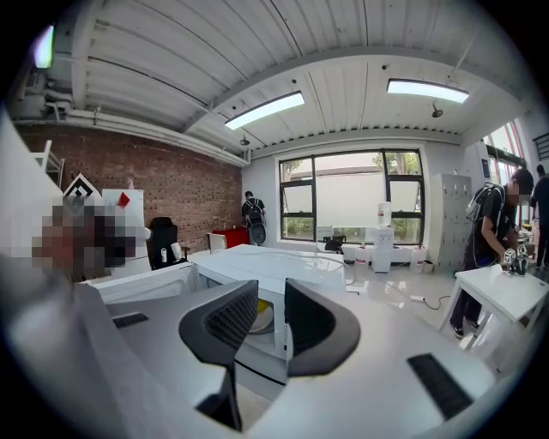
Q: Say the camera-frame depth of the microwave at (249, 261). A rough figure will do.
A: From the viewpoint of this photo, the microwave at (249, 261) is 39 centimeters away.
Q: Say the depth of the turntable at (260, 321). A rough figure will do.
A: From the viewpoint of this photo, the turntable at (260, 321) is 38 centimeters away.
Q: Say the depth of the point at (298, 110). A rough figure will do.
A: From the viewpoint of this photo, the point at (298, 110) is 185 centimeters away.
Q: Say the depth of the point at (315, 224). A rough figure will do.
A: From the viewpoint of this photo, the point at (315, 224) is 317 centimeters away.
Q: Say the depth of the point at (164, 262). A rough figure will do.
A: From the viewpoint of this photo, the point at (164, 262) is 168 centimeters away.
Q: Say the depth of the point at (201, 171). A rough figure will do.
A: From the viewpoint of this photo, the point at (201, 171) is 262 centimeters away.
